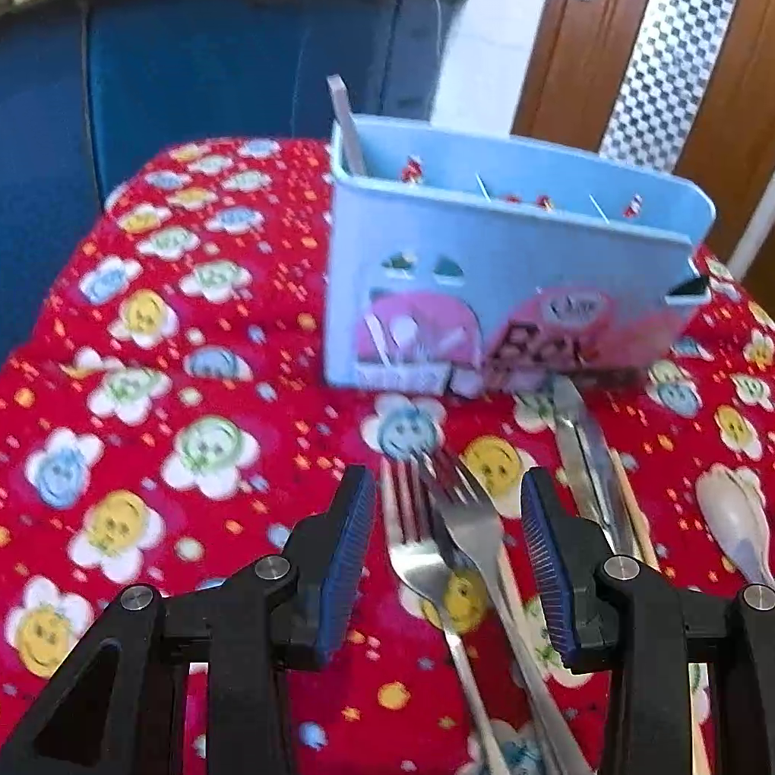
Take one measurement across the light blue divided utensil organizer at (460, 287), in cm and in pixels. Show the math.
Actual span ≈ 12.2 cm
Edges: (508, 389), (526, 139)
Apparent span = sqrt((526 - 508)^2 + (389 - 139)^2) = 251 px
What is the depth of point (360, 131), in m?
0.181
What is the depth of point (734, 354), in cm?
33.8
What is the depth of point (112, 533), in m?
0.138
